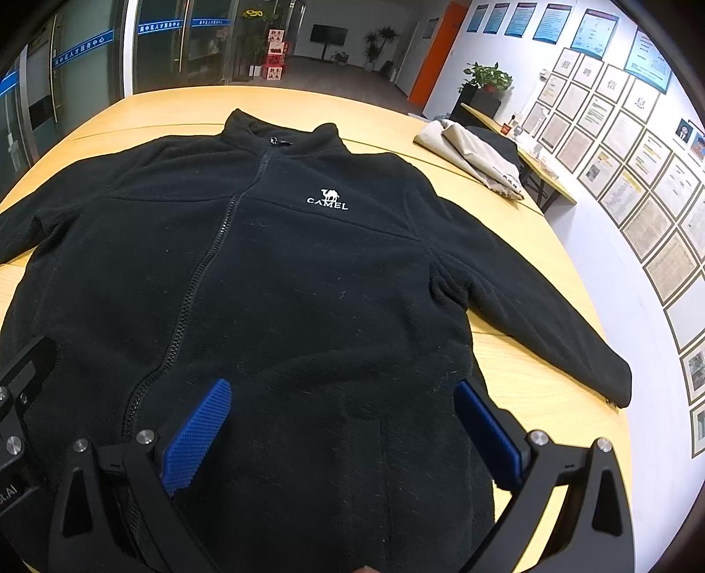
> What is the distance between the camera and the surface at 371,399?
19.1 cm.
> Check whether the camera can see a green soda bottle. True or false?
False.
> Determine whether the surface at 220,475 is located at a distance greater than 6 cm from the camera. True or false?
True.
